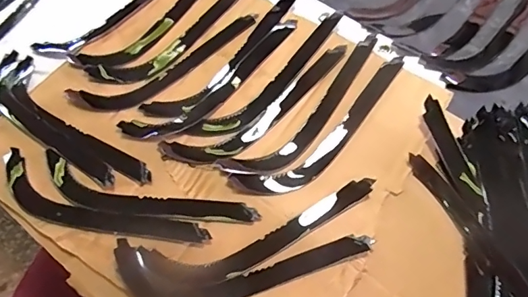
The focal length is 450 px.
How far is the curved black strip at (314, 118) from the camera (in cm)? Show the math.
Edge pixels: (223, 170), (377, 40)
Physical size ≈ 19.9 cm
Apparent size = √((377 − 223)² + (170 − 40)²) = 202 px
Depth = focal length × physical size ÷ apparent size = 450 × 19.9 ÷ 202 = 44.3 cm
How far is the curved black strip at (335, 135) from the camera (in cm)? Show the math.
Edge pixels: (233, 185), (404, 63)
Physical size ≈ 20.2 cm
Apparent size = √((404 − 233)² + (185 − 63)²) = 210 px
Depth = focal length × physical size ÷ apparent size = 450 × 20.2 ÷ 210 = 43.3 cm
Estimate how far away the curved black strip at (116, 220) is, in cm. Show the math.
Edge pixels: (6, 154), (206, 239)
Physical size ≈ 19.5 cm
Apparent size = √((206 − 6)² + (239 − 154)²) = 217 px
Depth = focal length × physical size ÷ apparent size = 450 × 19.5 ÷ 217 = 40.4 cm
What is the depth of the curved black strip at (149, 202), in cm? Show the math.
Edge pixels: (46, 159), (259, 218)
Physical size ≈ 20.5 cm
Apparent size = √((259 − 46)² + (218 − 159)²) = 221 px
Depth = focal length × physical size ÷ apparent size = 450 × 20.5 ÷ 221 = 41.7 cm
